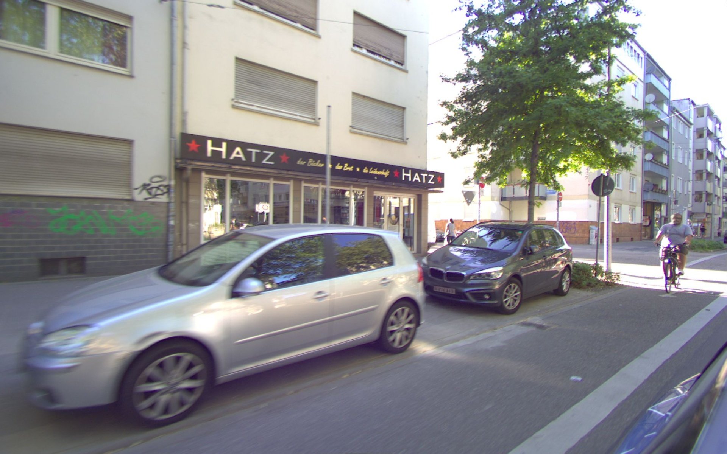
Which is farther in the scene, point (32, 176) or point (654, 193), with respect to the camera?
point (654, 193)

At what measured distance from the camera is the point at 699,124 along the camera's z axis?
50.7 meters

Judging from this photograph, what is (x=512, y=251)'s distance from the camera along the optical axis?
6822 mm

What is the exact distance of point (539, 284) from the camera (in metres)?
7.24

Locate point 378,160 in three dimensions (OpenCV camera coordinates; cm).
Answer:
(74, -217, 1375)

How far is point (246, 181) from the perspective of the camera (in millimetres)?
11830

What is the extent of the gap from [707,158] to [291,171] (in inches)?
2452

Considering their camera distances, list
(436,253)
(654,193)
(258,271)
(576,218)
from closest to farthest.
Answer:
(258,271), (436,253), (576,218), (654,193)

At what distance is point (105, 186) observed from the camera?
8.62 m

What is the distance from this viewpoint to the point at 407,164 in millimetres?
14823

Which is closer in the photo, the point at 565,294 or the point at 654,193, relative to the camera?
the point at 565,294

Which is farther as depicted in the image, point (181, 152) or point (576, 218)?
point (576, 218)

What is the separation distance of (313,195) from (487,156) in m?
8.22

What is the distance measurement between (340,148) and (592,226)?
22704mm

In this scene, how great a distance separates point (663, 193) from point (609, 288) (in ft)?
124

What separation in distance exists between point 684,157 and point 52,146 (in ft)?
197

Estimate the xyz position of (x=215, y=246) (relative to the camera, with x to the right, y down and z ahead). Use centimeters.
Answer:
(-166, 27, 435)

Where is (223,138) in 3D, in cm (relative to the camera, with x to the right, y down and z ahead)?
(-349, -208, 969)

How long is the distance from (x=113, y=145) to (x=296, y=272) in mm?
6788

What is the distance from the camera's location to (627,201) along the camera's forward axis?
32.1m

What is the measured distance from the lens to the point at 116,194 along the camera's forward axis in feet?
28.7

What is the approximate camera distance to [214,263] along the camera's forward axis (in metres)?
3.84

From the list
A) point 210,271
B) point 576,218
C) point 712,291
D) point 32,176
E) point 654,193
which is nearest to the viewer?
point 210,271
